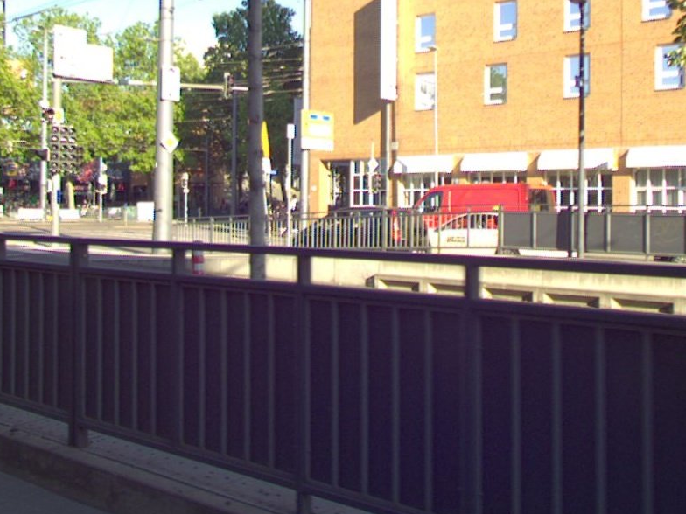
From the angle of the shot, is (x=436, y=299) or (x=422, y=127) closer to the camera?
(x=436, y=299)

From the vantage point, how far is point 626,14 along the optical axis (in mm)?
35224

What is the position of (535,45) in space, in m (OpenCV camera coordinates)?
(8.34, -8.93, 37.88)

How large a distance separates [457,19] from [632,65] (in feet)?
28.7

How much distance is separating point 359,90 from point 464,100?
6472 millimetres

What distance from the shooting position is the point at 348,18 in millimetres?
44682

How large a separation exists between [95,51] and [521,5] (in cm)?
1963

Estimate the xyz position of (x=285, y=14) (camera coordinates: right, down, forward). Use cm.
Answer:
(-498, -2047, 7437)

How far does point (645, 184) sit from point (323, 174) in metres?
17.4

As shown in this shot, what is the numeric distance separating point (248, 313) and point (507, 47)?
99.4 ft

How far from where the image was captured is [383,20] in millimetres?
41870

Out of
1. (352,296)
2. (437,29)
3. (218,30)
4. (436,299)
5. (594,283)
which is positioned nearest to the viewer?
(594,283)

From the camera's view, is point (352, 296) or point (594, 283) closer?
point (594, 283)

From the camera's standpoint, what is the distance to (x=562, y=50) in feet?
122

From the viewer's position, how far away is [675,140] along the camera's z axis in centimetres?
3426

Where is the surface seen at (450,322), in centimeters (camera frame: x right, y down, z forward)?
(127, 75, 1061)

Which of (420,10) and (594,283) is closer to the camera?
(594,283)

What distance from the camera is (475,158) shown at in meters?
40.0

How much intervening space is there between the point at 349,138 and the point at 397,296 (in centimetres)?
3180

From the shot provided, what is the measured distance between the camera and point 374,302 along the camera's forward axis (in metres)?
12.9

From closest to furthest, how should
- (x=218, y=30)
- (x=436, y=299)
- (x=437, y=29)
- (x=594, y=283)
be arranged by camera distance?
(x=594, y=283) < (x=436, y=299) < (x=437, y=29) < (x=218, y=30)

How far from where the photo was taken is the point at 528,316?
11.4 metres

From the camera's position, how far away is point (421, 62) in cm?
4176
